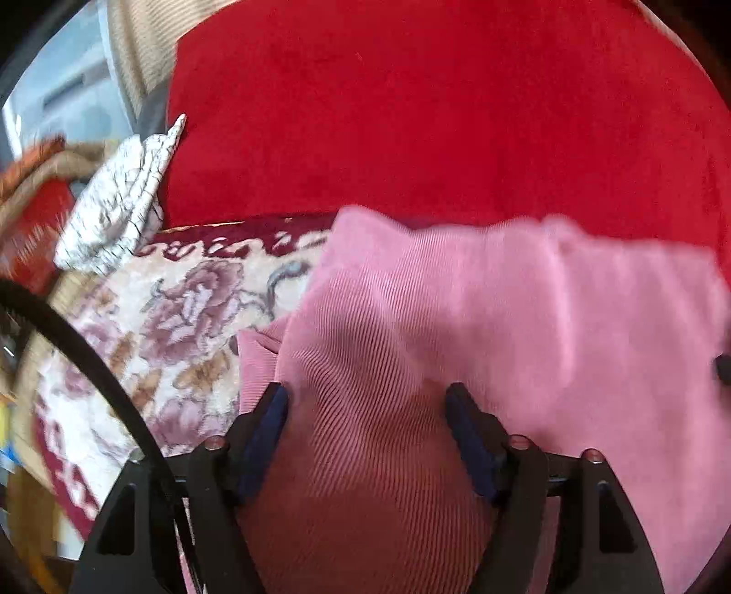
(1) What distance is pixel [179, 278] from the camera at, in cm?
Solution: 27.9 centimeters
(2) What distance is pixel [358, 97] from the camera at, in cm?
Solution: 28.0 centimeters
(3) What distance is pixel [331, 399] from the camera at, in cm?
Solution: 11.0 centimeters
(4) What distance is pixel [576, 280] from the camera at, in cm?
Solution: 14.1 centimeters
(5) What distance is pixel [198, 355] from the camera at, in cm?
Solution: 19.7 centimeters
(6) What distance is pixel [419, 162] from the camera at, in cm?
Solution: 28.8 centimeters
